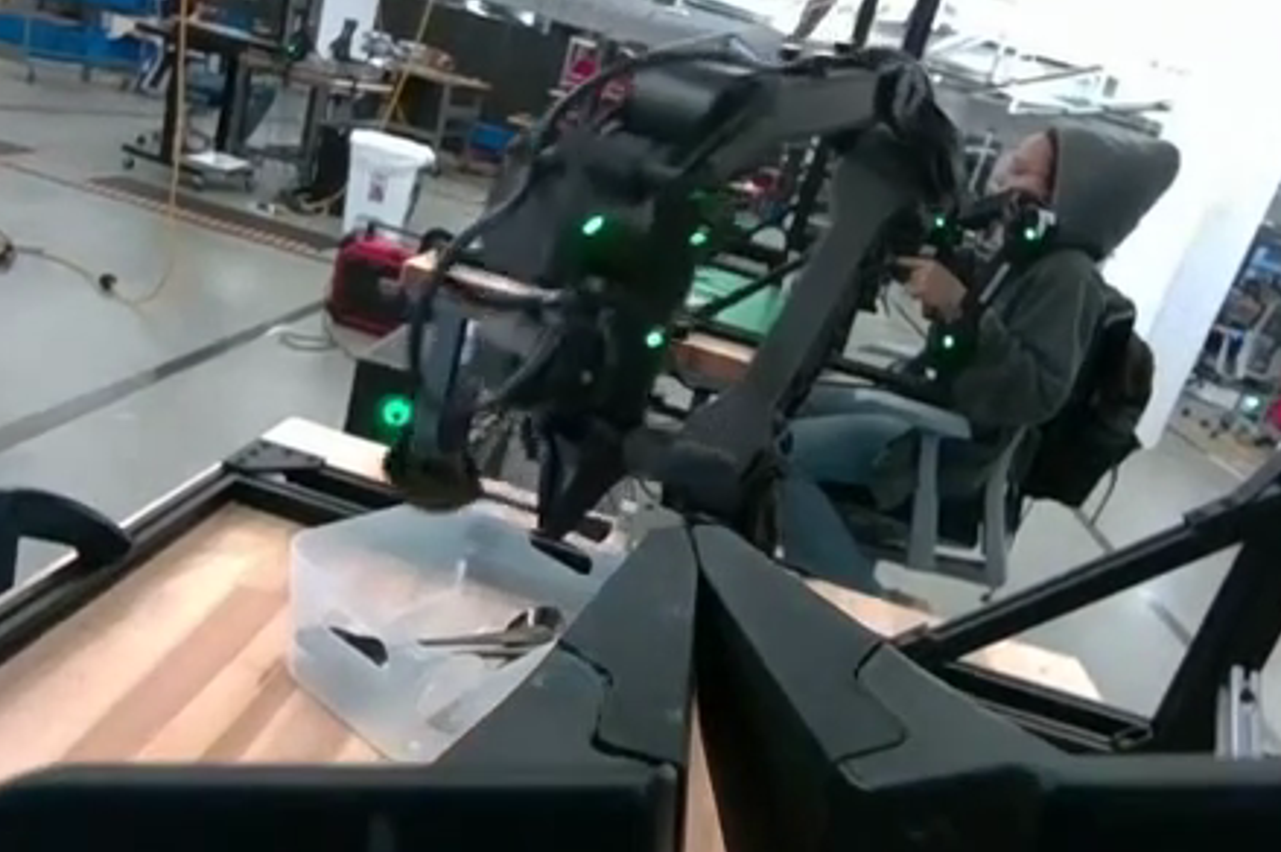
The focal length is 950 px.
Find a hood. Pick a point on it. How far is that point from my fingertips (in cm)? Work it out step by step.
Where the fingertips would meet: pixel (694, 572), depth ≈ 11.0 cm
Hood: pixel (1116, 167), depth ≈ 171.4 cm
Ahead = object depth − fingertip depth = 171.4 − 11.0 = 160.4 cm
Right of the fingertips ≈ 92.0 cm
Down from the fingertips ≈ -45.7 cm
Total distance = √(ahead² + right² + down²) = √(160.4² + 92.0² + (-45.7)²) = 190.5 cm
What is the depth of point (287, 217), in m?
5.34
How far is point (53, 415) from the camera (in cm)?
265.6
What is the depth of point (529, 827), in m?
0.04
